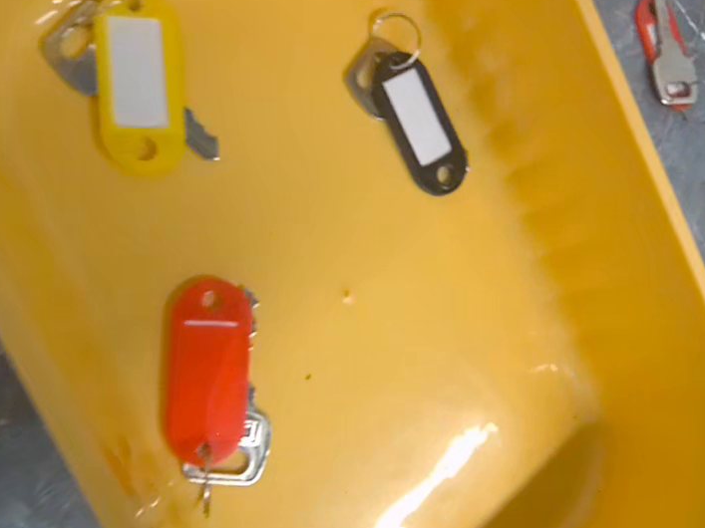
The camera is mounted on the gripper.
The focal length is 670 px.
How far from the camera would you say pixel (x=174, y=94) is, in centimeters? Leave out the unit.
20.1
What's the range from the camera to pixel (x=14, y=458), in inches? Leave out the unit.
7.4
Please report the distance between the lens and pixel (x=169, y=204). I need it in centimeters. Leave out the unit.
20.2
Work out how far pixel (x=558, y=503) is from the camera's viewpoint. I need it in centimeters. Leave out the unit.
23.7
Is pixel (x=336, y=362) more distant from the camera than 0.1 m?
yes
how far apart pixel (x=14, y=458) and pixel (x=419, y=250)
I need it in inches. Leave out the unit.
5.1
